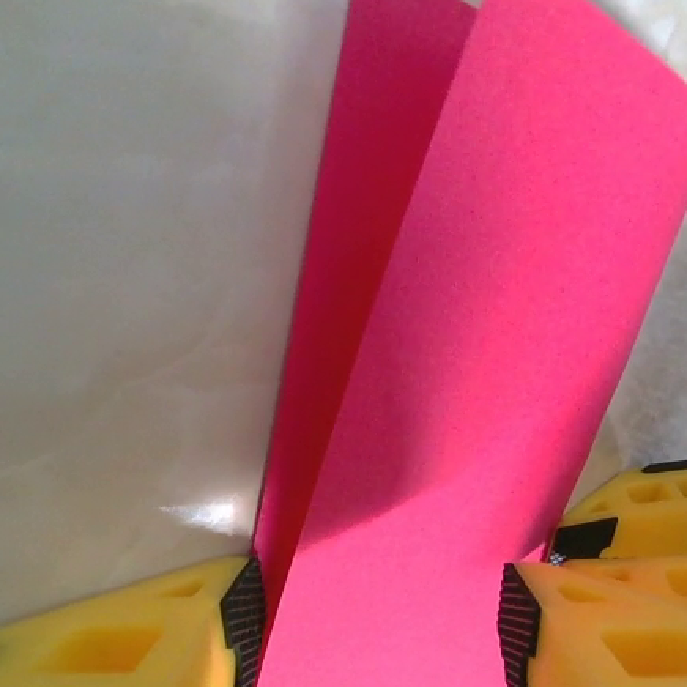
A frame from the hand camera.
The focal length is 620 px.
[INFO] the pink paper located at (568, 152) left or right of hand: right
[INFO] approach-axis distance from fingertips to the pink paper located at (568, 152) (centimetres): 4.4
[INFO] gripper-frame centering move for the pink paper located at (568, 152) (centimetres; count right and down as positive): (3.2, -5.8)
